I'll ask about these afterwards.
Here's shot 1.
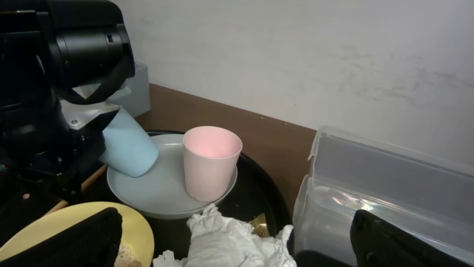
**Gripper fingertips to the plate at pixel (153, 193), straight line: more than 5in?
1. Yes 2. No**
1.

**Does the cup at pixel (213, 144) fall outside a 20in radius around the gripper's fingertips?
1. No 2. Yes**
1.

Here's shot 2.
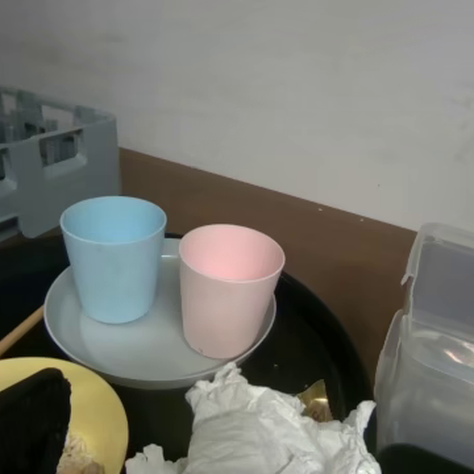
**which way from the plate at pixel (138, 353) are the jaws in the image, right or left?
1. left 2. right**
2.

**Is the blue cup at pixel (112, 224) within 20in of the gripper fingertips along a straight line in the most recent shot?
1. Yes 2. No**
1.

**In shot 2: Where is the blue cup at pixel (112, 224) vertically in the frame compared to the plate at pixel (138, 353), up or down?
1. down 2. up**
2.

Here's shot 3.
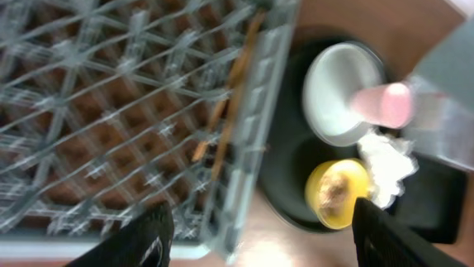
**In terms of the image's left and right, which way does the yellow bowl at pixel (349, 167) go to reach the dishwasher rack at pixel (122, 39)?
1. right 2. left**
2.

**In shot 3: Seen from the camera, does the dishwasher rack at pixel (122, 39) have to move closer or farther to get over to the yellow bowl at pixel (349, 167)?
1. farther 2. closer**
1.

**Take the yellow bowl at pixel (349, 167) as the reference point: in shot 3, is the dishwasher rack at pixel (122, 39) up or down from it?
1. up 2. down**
1.

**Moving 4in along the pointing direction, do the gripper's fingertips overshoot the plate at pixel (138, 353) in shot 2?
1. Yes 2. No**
2.

